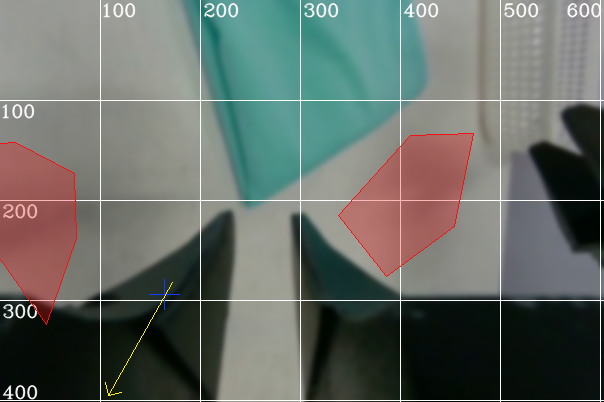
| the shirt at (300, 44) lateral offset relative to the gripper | Right by 1.8 cm |
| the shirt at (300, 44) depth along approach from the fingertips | 15.1 cm |
